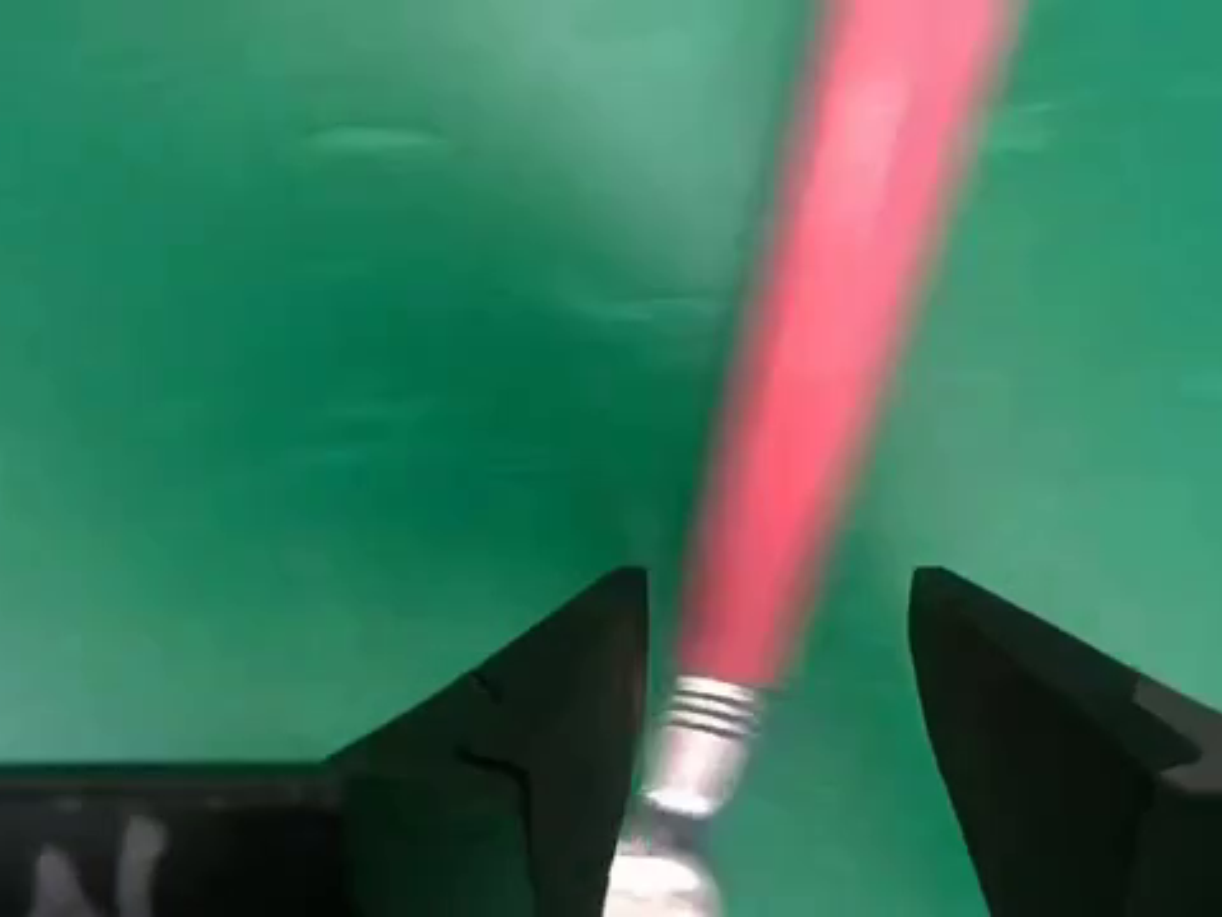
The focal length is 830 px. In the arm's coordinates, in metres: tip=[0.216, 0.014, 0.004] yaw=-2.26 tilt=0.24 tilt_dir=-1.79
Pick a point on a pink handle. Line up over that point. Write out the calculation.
Pink handle: pixel (915, 49)
Going straight down, the gripper lands at: (766, 574)
Offset right in the picture ≈ 0.017 m
Offset up in the picture ≈ 0.070 m
Picture right, in the arm's axes = (cos(yaw), sin(yaw)) = (cos(-2.26), sin(-2.26)) = (-0.636, -0.772)
Picture up, in the arm's axes = (-sin(yaw), cos(yaw)) = (0.772, -0.636)
Move = offset right × picture right + offset up × picture up = 0.017 × (-0.636, -0.772) + 0.070 × (0.772, -0.636) = (0.043, -0.058) m
Goal = tip + move = (0.216, 0.014) + (0.043, -0.058) = (0.259, -0.044) m
Length of the move = √(0.043² + (-0.058)²) = 0.072 m
Lined up before the move (within 0.02 m)? 0.072 ≥ 0.02, so no
